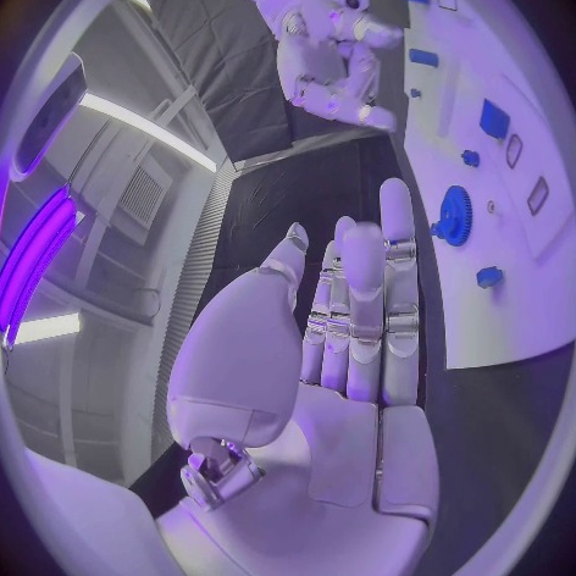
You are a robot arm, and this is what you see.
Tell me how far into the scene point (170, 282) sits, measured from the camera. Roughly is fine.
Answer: about 1.5 meters
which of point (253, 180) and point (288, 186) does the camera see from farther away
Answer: point (253, 180)
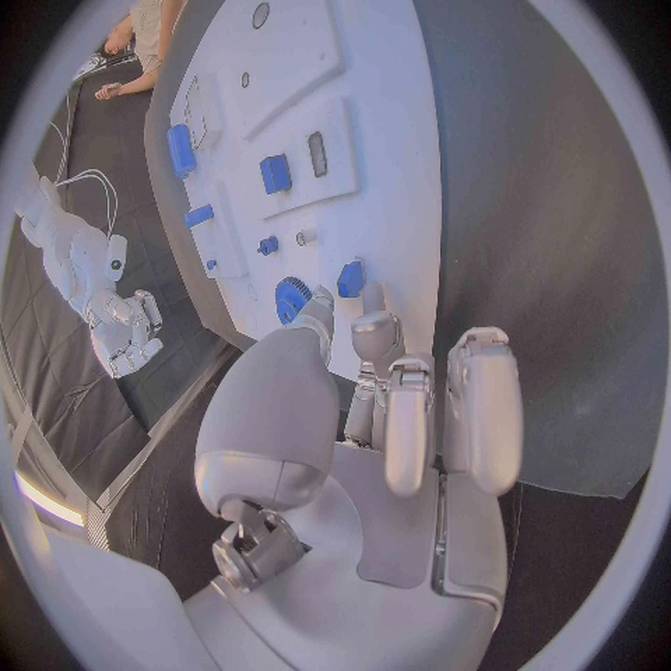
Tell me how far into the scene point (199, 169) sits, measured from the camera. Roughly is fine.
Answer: about 0.2 meters
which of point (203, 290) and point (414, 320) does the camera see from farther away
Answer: point (203, 290)
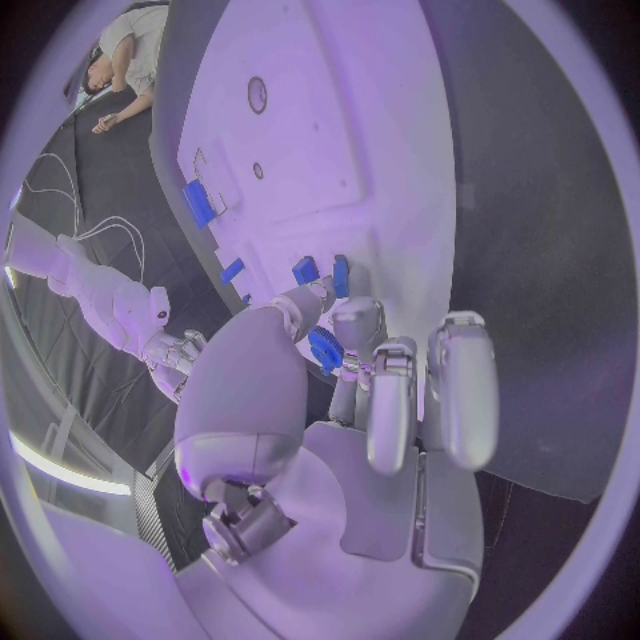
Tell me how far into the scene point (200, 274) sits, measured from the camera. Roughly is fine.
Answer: about 1.0 meters
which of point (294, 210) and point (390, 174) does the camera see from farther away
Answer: point (294, 210)
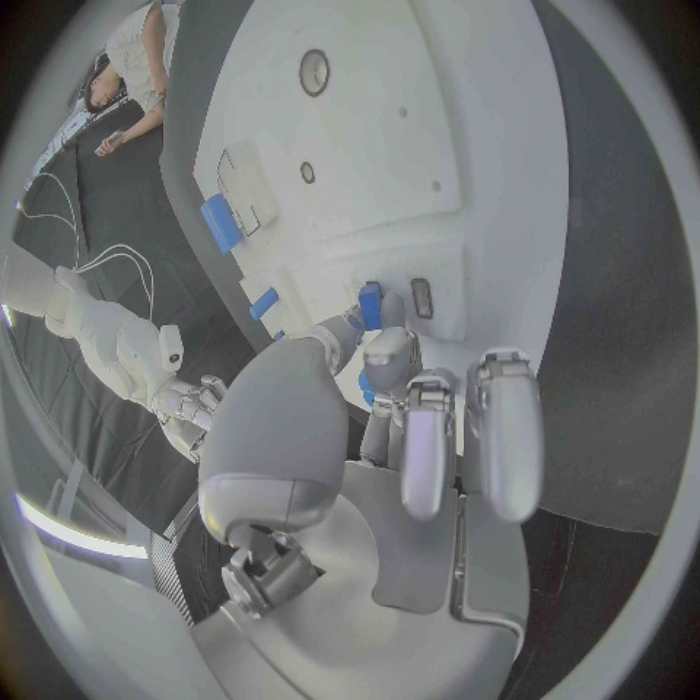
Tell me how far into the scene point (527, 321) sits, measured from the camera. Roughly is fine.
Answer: about 0.1 meters
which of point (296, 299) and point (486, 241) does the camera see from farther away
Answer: point (296, 299)
